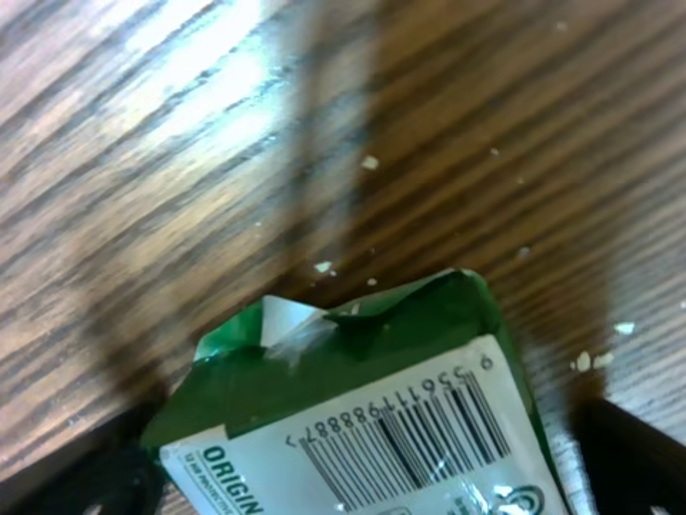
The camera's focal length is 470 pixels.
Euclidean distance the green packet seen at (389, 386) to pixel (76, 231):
0.059m
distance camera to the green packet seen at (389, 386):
0.059m
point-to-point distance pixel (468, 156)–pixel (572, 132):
0.016m
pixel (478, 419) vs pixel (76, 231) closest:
Pixel (478, 419)
